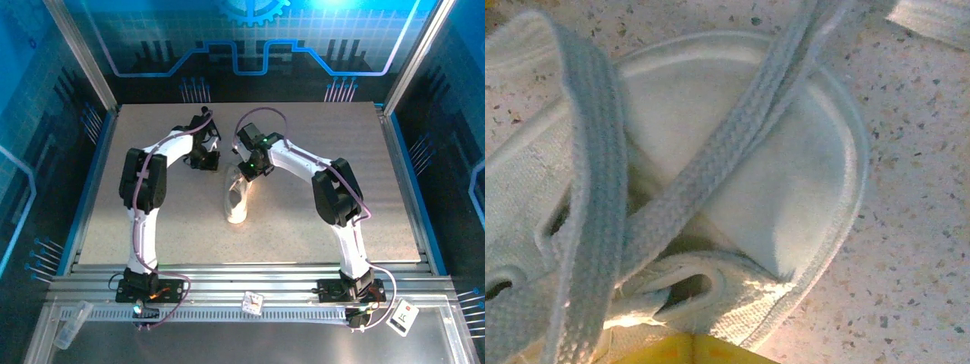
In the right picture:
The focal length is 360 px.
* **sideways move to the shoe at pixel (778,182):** Right: 2 cm.
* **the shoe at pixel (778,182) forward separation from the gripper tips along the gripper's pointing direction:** 1 cm.
